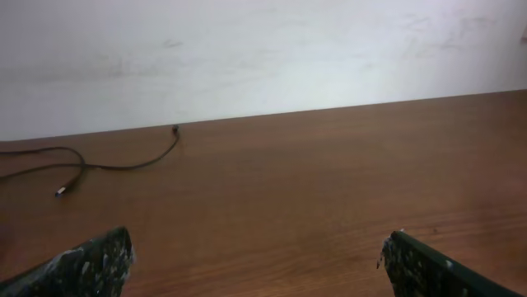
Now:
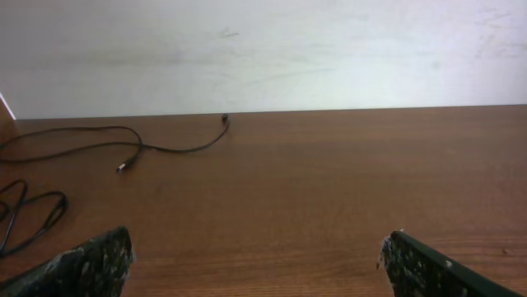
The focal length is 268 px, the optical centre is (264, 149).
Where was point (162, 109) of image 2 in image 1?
[106, 124]
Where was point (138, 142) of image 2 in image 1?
[80, 162]
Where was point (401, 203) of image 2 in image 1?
[348, 197]
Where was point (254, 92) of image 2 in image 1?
[203, 101]
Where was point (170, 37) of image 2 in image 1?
[108, 49]
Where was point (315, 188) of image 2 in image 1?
[269, 191]
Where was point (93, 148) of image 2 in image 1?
[26, 173]
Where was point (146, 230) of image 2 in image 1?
hidden
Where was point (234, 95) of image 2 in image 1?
[183, 105]
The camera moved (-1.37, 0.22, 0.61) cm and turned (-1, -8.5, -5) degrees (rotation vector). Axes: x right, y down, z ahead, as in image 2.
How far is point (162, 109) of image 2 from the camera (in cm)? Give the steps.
Match in image 1: (106, 124)
Lens distortion: small
Corrected for the turn = (106, 124) rotated by (1, 8.5, 5) degrees = (158, 110)
Parallax in x = 158 - 162 = -4 px, too small to triangulate
Estimated depth ~ 61.9 cm
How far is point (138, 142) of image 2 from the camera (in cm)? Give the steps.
Match in image 1: (80, 162)
Lens distortion: small
Corrected for the turn = (80, 162) rotated by (1, 8.5, 5) degrees = (133, 143)
Parallax in x = 133 - 138 = -5 px, too small to triangulate
Estimated depth ~ 51.3 cm
